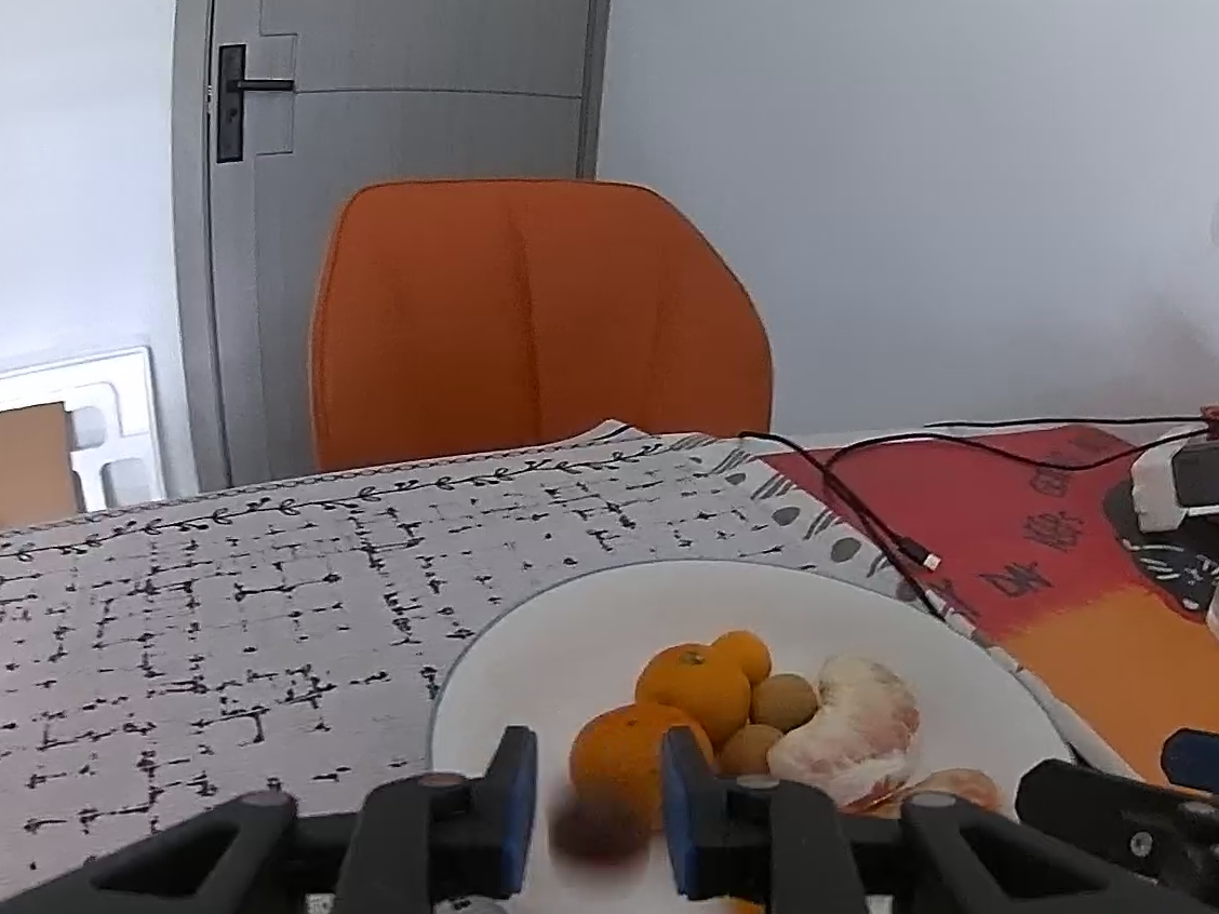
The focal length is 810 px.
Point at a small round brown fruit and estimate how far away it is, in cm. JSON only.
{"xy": [787, 699], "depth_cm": 26.0}
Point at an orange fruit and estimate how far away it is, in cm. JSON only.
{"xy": [613, 757], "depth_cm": 22.2}
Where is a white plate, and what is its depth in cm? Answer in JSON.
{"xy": [559, 660], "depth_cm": 27.3}
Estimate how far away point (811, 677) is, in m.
0.29
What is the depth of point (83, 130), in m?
1.09
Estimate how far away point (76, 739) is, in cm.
23.8
